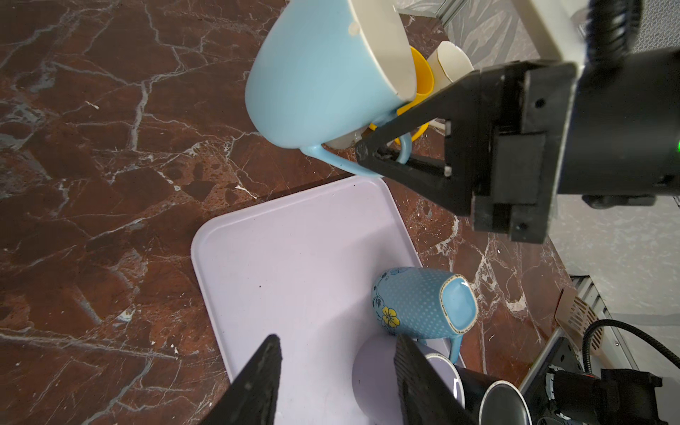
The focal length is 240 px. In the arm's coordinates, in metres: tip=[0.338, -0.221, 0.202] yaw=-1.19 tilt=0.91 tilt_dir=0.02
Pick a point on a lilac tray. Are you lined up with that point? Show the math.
Lilac tray: at (289, 259)
Going straight down, the gripper lands at: (263, 324)
Gap right in the picture ≈ 0.023 m
Gap up in the picture ≈ 0.067 m
Picture right, in the arm's axes = (cos(yaw), sin(yaw)) = (cos(-1.19), sin(-1.19)) = (0.372, -0.928)
Picture up, in the arm's axes = (-sin(yaw), cos(yaw)) = (0.928, 0.372)
Move = gap right · picture right + gap up · picture up = 0.023 · (0.372, -0.928) + 0.067 · (0.928, 0.372) = (0.071, 0.004) m
Goal = tip + move = (0.338, -0.221) + (0.071, 0.004) = (0.409, -0.217) m
Length of the move = √(0.071² + 0.004²) = 0.071 m
Lined up (within 0.02 m)? 0.071 ≥ 0.02, so no
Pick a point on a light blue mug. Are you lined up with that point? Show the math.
Light blue mug: at (423, 300)
Going straight down, the gripper lands at: (263, 324)
Gap right in the picture ≈ 0.145 m
Gap up in the picture ≈ 0.021 m
Picture right, in the arm's axes = (cos(yaw), sin(yaw)) = (cos(-1.19), sin(-1.19)) = (0.372, -0.928)
Picture up, in the arm's axes = (-sin(yaw), cos(yaw)) = (0.928, 0.372)
Move = gap right · picture right + gap up · picture up = 0.145 · (0.372, -0.928) + 0.021 · (0.928, 0.372) = (0.073, -0.127) m
Goal = tip + move = (0.338, -0.221) + (0.073, -0.127) = (0.411, -0.348) m
Length of the move = √(0.073² + (-0.127)²) = 0.146 m
Lined up (within 0.02 m)? 0.146 ≥ 0.02, so no
